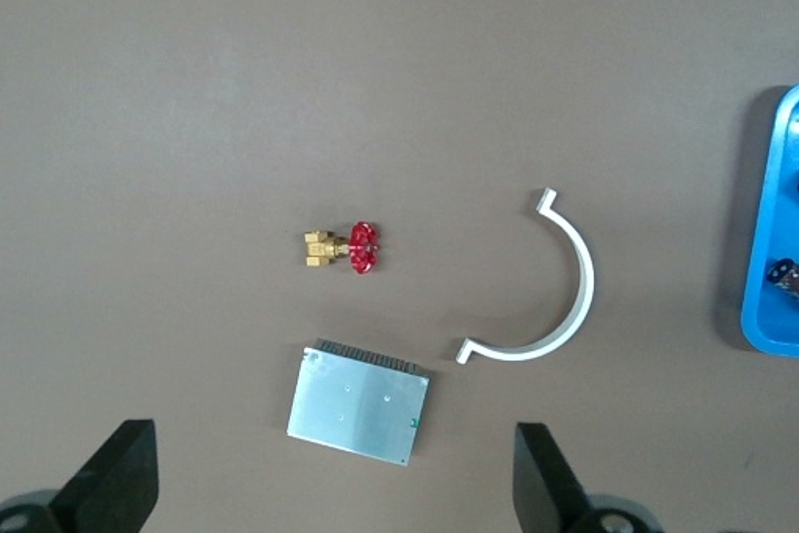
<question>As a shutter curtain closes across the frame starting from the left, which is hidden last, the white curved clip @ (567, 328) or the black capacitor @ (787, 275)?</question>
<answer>the black capacitor</answer>
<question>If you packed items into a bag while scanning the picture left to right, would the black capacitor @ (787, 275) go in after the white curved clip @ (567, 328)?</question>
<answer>yes</answer>
